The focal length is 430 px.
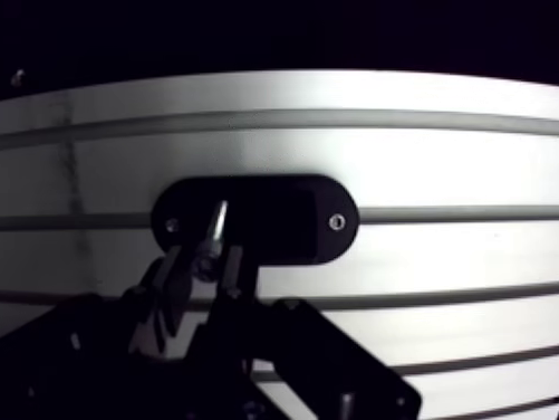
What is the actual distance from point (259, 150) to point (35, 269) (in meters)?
0.156

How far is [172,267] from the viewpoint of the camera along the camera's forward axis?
0.508 feet

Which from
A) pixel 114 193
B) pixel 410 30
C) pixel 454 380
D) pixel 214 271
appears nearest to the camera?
pixel 214 271

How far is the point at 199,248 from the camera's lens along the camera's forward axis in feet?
0.572

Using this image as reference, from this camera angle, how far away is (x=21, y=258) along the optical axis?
0.229 m

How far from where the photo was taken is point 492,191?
212mm

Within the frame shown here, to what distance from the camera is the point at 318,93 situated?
0.203 metres

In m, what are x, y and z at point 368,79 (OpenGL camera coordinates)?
(0.044, 0.064, -0.200)

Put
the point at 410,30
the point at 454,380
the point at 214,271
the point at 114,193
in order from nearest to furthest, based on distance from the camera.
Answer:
the point at 214,271 < the point at 410,30 < the point at 114,193 < the point at 454,380

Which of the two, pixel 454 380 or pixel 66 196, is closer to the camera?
pixel 66 196

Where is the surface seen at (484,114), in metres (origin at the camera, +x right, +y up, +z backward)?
(0.108, 0.051, -0.203)

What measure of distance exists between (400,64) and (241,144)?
0.089 metres

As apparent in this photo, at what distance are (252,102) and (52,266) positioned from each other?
0.152 metres

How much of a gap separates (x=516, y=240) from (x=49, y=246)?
0.272 metres

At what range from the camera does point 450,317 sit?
233mm

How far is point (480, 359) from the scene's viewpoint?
0.814ft

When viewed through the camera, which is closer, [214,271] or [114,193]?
[214,271]

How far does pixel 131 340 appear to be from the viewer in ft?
0.358

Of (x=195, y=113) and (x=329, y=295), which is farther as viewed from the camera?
(x=329, y=295)

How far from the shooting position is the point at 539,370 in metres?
0.244

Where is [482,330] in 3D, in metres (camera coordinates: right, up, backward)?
(0.125, -0.073, -0.235)

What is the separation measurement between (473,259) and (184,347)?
0.177m

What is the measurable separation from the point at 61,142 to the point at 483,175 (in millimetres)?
229
